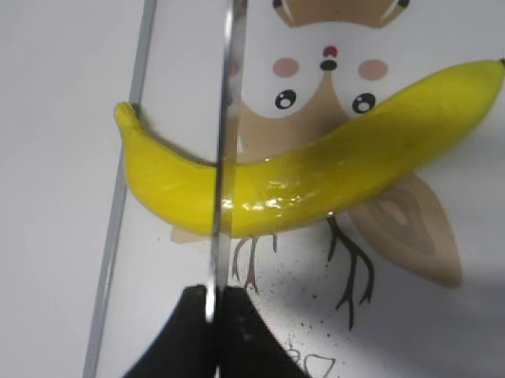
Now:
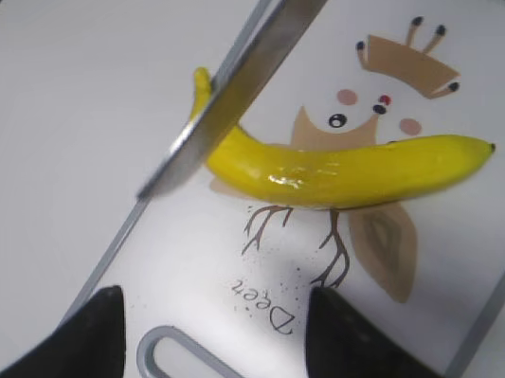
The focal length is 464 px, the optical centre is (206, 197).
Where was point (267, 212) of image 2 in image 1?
[250, 242]
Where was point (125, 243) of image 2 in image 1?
[102, 346]
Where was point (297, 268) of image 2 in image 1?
[313, 296]
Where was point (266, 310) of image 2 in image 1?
[299, 364]
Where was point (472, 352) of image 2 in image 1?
out of view
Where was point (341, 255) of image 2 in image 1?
[358, 258]
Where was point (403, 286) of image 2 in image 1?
[450, 268]
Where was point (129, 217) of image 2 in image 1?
[94, 312]
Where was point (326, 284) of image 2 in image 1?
[355, 303]
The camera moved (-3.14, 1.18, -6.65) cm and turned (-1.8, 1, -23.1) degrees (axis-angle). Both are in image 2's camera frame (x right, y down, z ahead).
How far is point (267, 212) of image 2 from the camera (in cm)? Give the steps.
Match in image 1: (250, 242)
Lens distortion: small
Corrected for the turn = (250, 242) rotated by (1.8, -1, 23.1) degrees = (224, 240)
Shift in x = 224 - 267 = -43 px
Pixels from centre = 224 - 206 = 18 px
Depth = (focal length * move right - pixels from centre * move ahead) / shift = (464 * (-3.14) - 18 * (-6.65)) / (-43) = (-1456.96 - (-119.7)) / (-43) = -1337.26 / (-43) = 31.1 cm
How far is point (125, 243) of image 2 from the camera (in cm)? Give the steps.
Match in image 1: (102, 346)
Lens distortion: small
Corrected for the turn = (102, 346) rotated by (1.8, -1, 23.1) degrees = (47, 277)
Shift in x = 47 - 125 = -78 px
Pixels from centre = 47 - 206 = -159 px
Depth = (focal length * move right - pixels from centre * move ahead) / shift = (464 * (-3.14) - (-159) * (-6.65)) / (-78) = (-1456.96 - 1057.35) / (-78) = -2514.31 / (-78) = 32.2 cm
